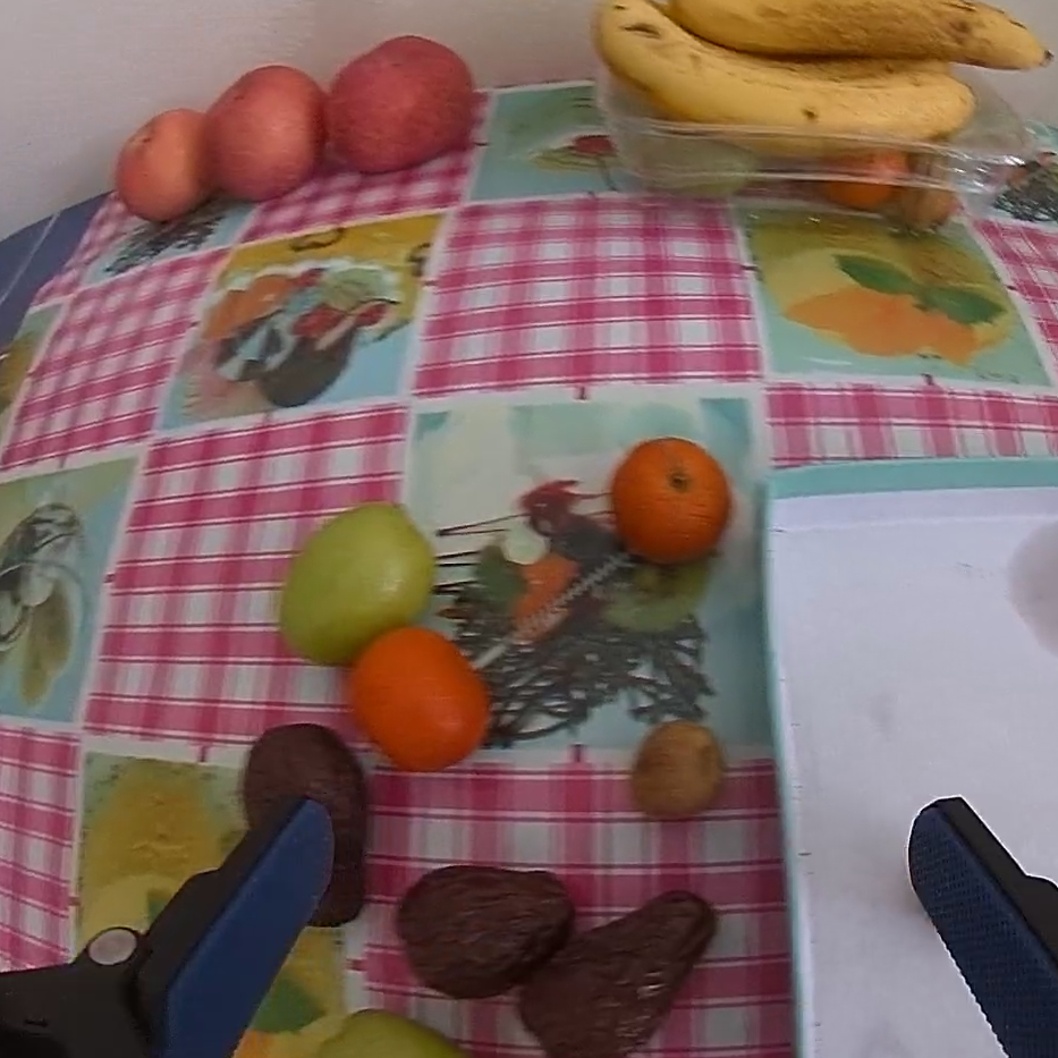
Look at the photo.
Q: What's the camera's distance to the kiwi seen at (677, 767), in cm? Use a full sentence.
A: From the viewpoint of this photo, the kiwi seen at (677, 767) is 17.0 cm away.
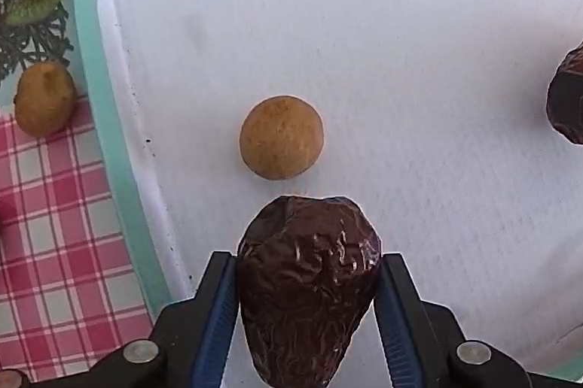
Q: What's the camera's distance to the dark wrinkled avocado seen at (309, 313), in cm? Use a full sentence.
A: From the viewpoint of this photo, the dark wrinkled avocado seen at (309, 313) is 10.7 cm away.
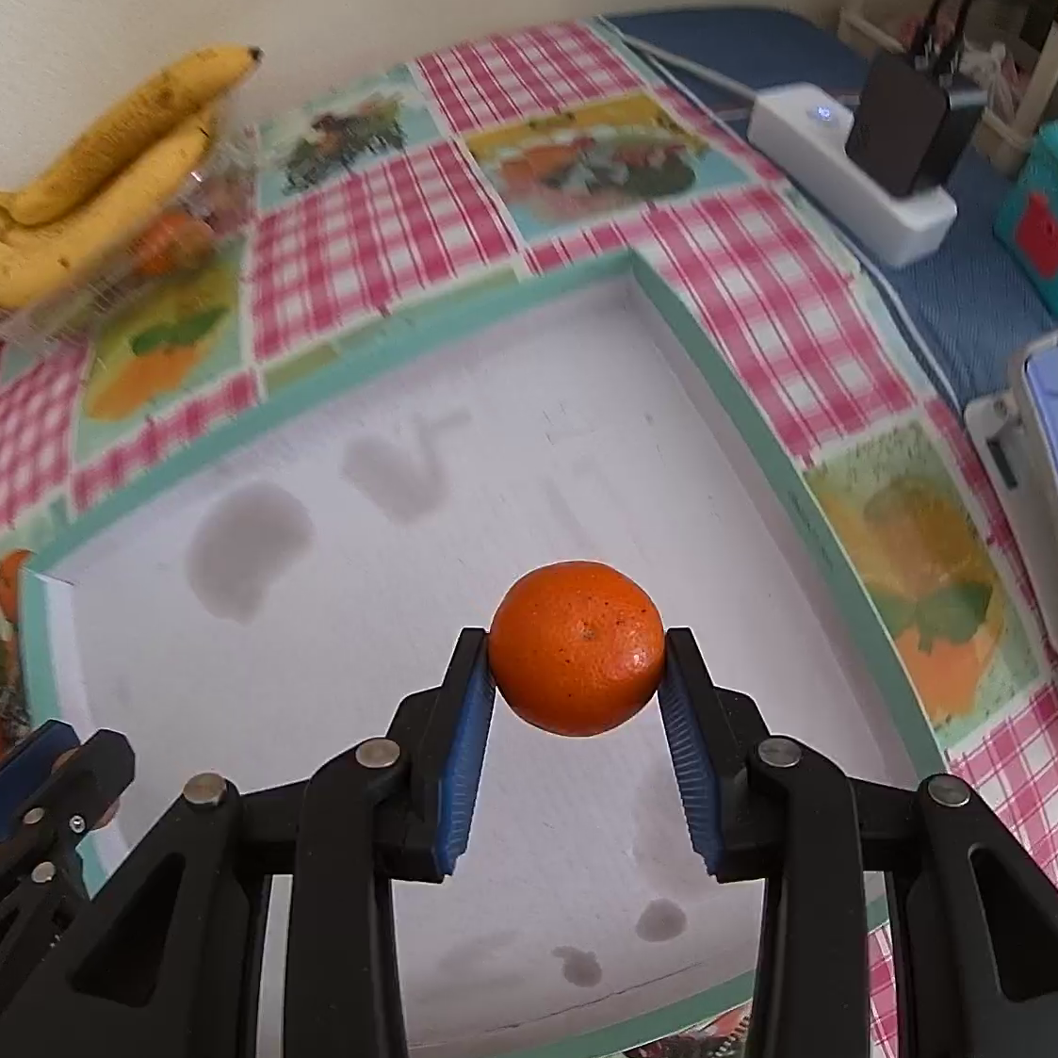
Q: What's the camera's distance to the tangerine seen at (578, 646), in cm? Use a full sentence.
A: From the viewpoint of this photo, the tangerine seen at (578, 646) is 10.4 cm away.
